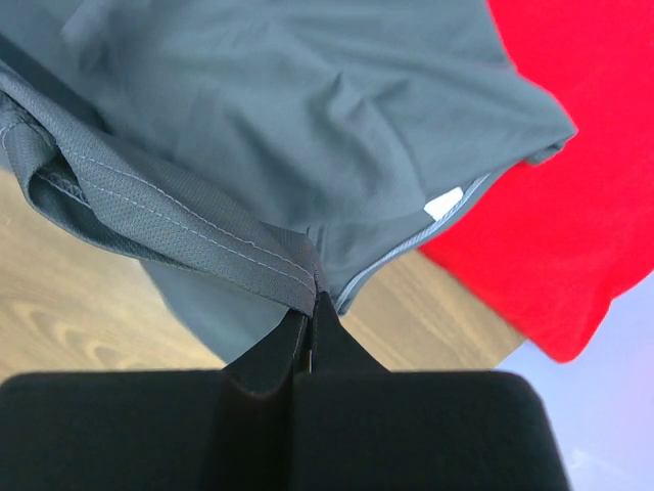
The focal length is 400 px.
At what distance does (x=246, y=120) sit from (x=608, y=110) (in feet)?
0.765

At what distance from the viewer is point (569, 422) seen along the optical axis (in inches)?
13.12

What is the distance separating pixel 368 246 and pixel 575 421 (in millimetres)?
250

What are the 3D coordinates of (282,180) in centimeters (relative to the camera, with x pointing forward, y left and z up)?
(21.7, 2.6, 3.6)

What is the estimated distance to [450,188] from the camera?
0.701 feet

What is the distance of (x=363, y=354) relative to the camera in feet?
0.292

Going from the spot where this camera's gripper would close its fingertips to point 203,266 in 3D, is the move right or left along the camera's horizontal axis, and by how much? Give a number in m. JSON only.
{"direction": "left", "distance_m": 0.035}

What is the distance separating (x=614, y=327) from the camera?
1.178 ft

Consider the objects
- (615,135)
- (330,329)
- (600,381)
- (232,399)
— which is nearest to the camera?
(232,399)

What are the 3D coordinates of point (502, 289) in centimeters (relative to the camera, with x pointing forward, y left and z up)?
(28.3, -12.2, -3.0)

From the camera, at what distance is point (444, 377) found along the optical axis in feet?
0.109

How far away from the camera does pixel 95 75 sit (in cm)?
17.3

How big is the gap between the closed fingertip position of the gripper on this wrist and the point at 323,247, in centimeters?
9.3

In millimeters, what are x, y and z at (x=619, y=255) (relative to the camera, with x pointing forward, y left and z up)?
(314, -230, -6)

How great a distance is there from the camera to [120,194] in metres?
0.129

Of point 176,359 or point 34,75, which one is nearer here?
point 34,75

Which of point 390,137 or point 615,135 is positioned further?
point 615,135

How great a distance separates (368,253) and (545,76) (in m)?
0.148

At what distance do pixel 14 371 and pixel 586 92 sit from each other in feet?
1.293

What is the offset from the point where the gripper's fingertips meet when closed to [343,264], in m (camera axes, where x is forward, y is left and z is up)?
(0.101, -0.015, 0.009)

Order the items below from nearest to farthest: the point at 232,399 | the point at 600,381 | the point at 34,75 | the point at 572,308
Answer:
the point at 232,399 → the point at 34,75 → the point at 572,308 → the point at 600,381

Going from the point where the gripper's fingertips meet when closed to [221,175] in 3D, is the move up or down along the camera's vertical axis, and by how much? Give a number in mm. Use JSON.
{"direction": "up", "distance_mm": 56}

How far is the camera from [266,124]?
205mm

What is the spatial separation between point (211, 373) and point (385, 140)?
0.185 metres

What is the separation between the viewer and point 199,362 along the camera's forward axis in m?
0.277

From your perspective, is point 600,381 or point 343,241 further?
point 600,381

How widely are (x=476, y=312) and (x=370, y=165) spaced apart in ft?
0.609
